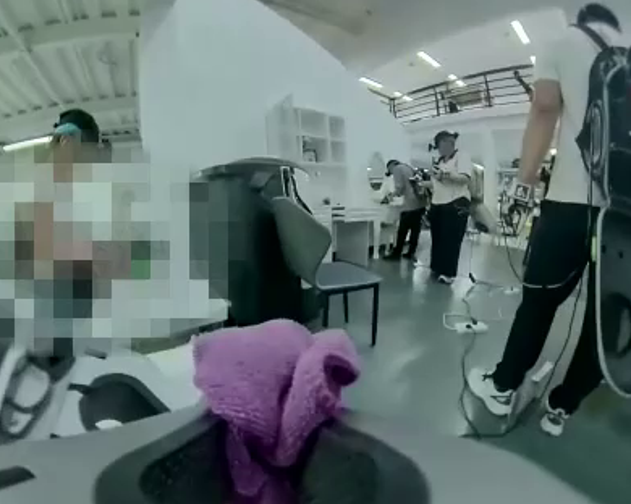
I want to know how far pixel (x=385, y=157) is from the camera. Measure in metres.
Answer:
3.4
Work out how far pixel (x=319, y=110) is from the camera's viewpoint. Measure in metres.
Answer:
2.5
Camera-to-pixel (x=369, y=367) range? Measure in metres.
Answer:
1.2
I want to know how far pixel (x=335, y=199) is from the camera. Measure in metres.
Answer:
2.8
